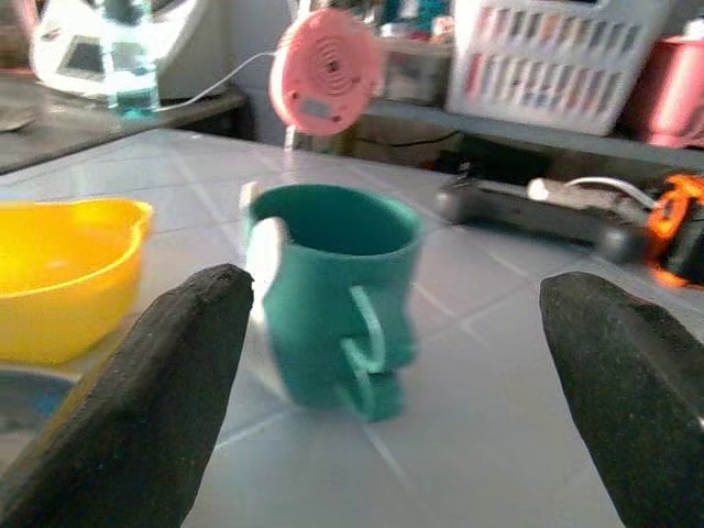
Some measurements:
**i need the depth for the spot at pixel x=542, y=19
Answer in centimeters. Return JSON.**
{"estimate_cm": 52.2}

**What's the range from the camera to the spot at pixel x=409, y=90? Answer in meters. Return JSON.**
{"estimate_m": 0.622}

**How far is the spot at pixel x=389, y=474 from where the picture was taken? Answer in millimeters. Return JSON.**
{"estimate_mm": 194}

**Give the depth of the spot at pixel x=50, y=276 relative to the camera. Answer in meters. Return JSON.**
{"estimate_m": 0.257}

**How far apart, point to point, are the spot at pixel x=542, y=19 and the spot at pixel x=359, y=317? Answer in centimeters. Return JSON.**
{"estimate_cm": 51.3}

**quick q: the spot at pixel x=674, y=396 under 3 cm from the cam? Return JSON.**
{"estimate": false}

